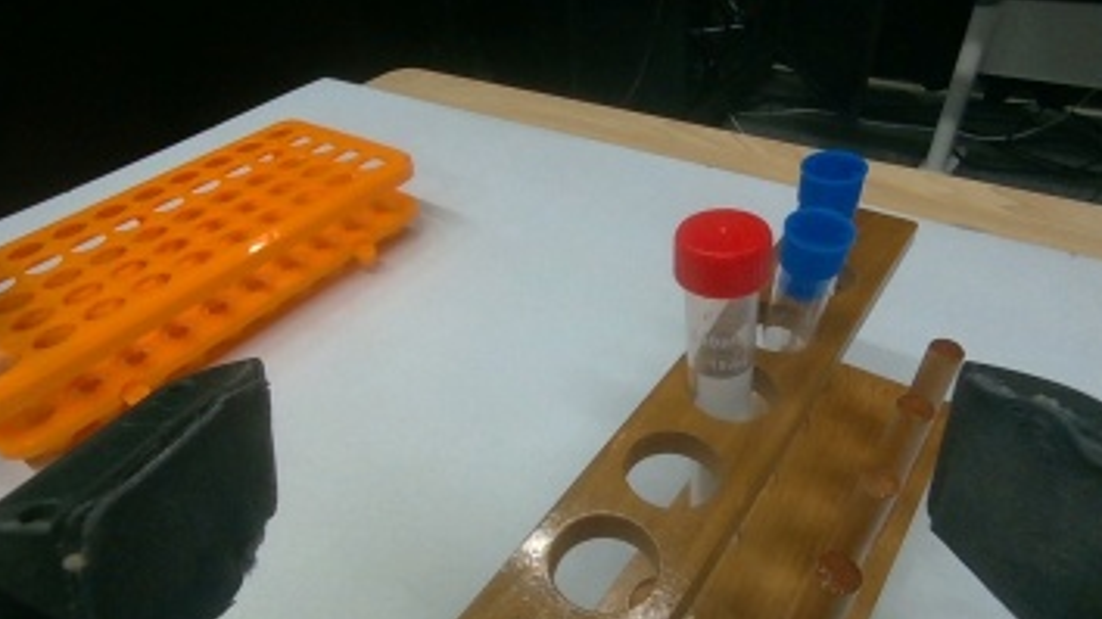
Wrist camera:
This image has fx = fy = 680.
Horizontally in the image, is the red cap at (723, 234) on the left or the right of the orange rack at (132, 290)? Right.
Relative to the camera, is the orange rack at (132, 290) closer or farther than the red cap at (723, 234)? Farther.
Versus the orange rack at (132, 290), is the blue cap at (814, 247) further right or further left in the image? Right.
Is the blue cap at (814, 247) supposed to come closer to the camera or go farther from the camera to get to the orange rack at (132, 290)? Farther.
